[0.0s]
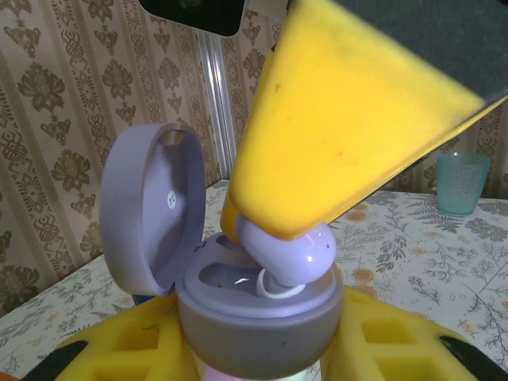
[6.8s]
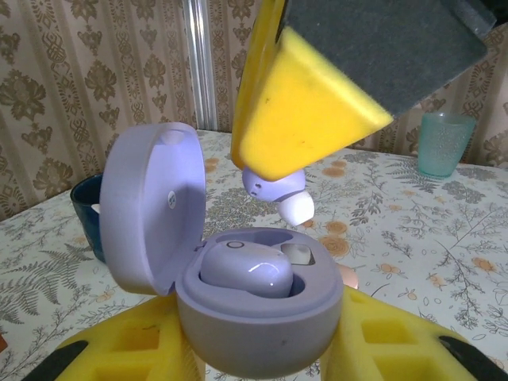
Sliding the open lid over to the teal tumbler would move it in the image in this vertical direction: up.
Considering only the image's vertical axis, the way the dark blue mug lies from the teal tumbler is down.
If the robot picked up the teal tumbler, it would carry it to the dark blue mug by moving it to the left in the frame.
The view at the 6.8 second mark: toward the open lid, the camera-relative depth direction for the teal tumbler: closer
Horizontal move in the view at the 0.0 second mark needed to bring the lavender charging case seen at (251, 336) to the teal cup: right.
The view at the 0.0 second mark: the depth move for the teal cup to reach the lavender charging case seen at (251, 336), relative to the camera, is closer
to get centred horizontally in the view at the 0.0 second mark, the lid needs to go right.
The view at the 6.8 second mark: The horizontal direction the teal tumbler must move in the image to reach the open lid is left.
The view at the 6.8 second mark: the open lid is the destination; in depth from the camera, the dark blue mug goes closer
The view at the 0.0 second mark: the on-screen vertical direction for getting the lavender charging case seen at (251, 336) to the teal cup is up
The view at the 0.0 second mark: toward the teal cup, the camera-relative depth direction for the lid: farther
